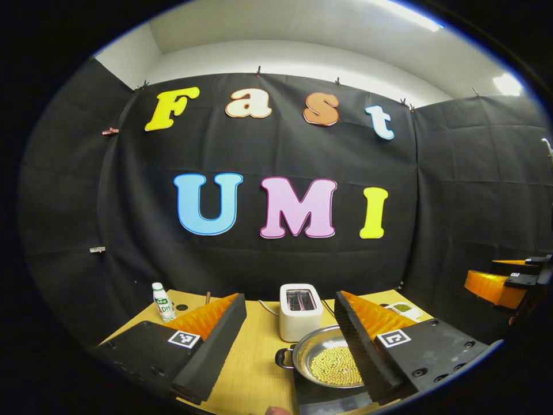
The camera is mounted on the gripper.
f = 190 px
**Question:** For this photo, is point (159, 295) or point (424, 150) closer to the camera?
**Answer:** Point (159, 295)

**Question:** Tell me the distance from the camera to point (319, 287).
**Answer:** 846 millimetres

**Question:** How far do you reckon point (235, 187) is from point (159, 295)?
**Answer:** 597 millimetres

**Question:** camera to point (419, 124) distance pls
**Answer:** 833 millimetres

**Question:** Give me the range from the camera to point (197, 244).
**Answer:** 801 millimetres

**Question:** Quick one: depth of point (177, 291)?
**Answer:** 738 millimetres

